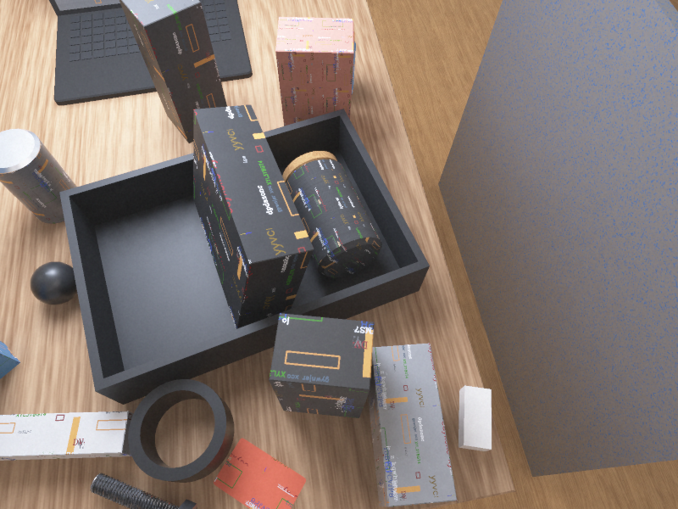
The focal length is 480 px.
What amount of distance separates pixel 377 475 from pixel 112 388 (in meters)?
0.291

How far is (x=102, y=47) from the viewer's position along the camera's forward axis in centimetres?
79.8

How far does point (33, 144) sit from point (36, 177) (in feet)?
0.128

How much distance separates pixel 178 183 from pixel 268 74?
0.886 feet

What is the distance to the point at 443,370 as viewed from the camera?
57.8 cm

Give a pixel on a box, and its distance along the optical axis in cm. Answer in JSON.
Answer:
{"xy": [322, 365], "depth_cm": 42.0}

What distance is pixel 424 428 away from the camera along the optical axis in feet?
1.515

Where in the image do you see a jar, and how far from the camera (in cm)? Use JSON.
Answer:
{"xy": [331, 215], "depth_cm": 57.1}

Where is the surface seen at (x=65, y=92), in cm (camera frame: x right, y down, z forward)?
(-42.8, -25.4, 75.3)

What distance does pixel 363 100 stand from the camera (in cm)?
77.4

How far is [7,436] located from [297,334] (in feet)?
1.096

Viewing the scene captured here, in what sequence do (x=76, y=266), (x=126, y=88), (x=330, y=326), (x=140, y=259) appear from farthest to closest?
1. (x=126, y=88)
2. (x=140, y=259)
3. (x=76, y=266)
4. (x=330, y=326)

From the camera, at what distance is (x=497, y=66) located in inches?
45.30

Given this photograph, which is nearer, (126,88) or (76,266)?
(76,266)

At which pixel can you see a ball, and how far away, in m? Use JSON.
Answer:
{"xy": [53, 283], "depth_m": 0.566}

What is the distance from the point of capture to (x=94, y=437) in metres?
0.499

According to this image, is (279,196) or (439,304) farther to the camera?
(439,304)

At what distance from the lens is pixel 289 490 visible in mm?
514

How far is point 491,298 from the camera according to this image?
138.8 centimetres

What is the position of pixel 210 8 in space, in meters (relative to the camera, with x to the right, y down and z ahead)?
(-0.227, -0.435, 0.849)
